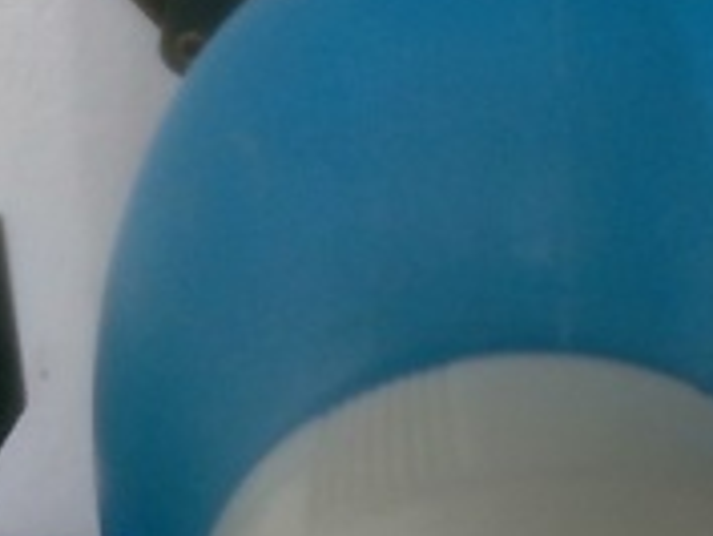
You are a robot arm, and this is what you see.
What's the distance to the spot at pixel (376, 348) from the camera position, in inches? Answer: 2.5 inches
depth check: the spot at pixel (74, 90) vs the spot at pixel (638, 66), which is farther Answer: the spot at pixel (74, 90)
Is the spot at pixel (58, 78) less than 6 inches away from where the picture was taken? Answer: no
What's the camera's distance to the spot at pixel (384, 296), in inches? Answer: 2.5 inches
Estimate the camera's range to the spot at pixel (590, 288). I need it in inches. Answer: 2.6 inches
